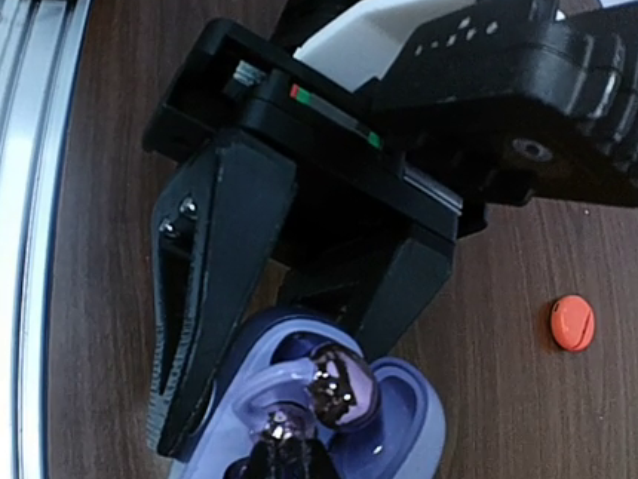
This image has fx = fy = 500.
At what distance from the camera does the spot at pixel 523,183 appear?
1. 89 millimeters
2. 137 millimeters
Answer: 1. 89 millimeters
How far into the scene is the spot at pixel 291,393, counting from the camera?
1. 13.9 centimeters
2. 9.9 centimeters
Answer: 2. 9.9 centimeters
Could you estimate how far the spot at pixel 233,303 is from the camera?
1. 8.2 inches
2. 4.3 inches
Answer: 2. 4.3 inches
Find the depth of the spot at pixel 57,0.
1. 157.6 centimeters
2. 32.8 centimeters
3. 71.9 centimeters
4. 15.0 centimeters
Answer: 2. 32.8 centimeters
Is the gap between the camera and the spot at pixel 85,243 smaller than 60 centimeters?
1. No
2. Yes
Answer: 2. Yes
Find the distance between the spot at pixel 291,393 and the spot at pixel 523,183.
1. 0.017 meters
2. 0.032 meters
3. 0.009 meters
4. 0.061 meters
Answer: 4. 0.061 meters
